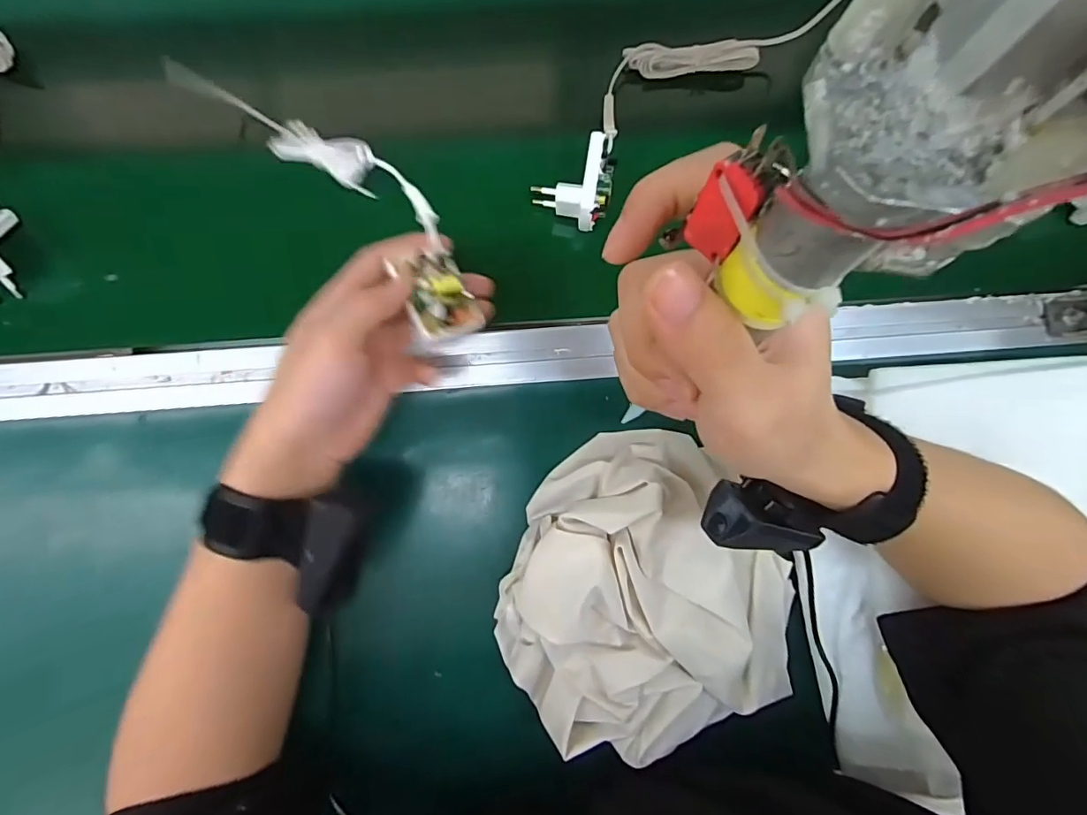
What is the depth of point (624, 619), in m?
0.31
